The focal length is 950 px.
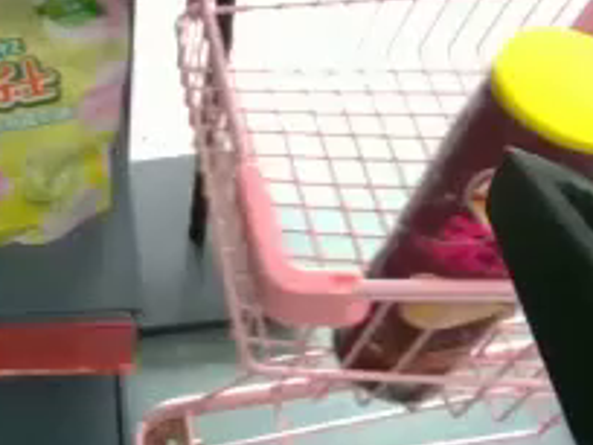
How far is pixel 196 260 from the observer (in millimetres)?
1339

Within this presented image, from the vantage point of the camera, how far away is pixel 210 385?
4.078 ft

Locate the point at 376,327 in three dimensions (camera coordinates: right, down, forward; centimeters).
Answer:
(3.6, 5.2, 49.7)

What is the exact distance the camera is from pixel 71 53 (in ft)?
1.97

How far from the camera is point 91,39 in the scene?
600 millimetres

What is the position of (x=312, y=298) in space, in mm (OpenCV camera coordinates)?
(5, 33, 438)

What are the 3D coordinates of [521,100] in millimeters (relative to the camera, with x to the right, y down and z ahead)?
(85, -49, 413)

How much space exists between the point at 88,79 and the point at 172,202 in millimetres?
779

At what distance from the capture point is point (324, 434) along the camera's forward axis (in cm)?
120.5

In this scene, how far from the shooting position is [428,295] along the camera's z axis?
448mm

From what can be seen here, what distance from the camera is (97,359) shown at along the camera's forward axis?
2.205ft

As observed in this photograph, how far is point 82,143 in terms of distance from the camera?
2.123 ft

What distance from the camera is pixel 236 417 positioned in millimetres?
1174
